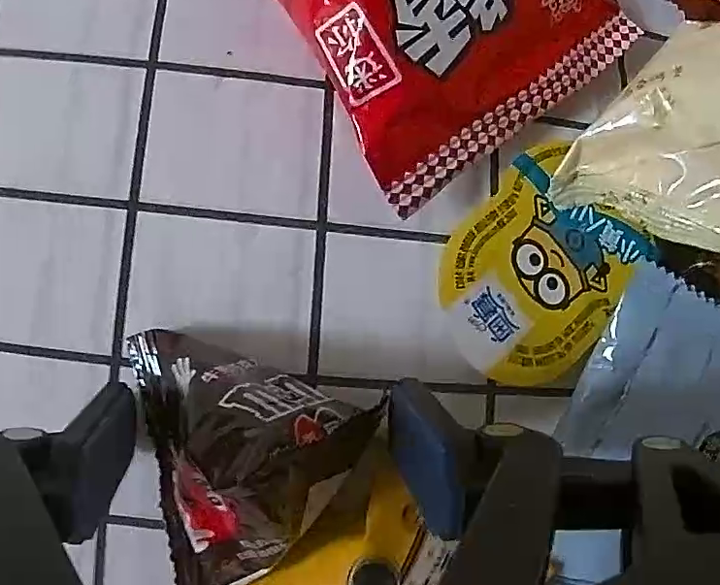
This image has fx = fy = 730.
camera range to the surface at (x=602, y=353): 16.1 cm
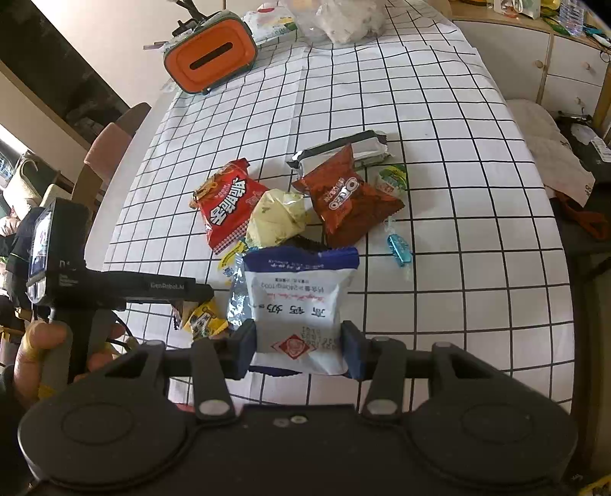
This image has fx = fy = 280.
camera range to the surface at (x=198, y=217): 38.1 cm
